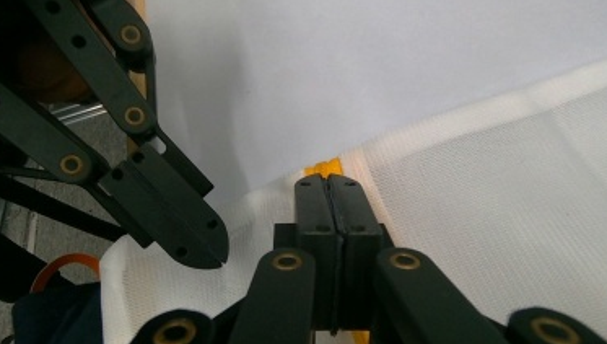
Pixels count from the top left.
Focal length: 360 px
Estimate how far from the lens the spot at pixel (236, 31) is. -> Somewhere near 0.177 m.
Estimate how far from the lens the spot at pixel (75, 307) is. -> Somewhere near 0.192 m.
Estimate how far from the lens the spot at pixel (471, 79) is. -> Somewhere near 0.140 m.
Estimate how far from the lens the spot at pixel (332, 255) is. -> Somewhere near 0.068 m.
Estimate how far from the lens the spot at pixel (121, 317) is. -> Somewhere near 0.114 m.
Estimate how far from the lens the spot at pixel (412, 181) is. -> Somewhere near 0.115 m.
